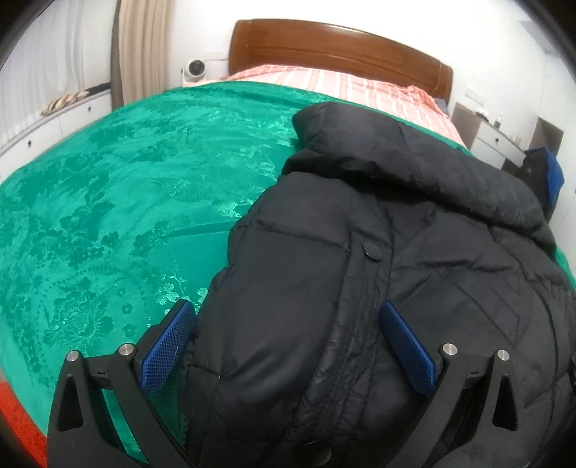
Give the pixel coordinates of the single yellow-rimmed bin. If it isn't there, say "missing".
missing
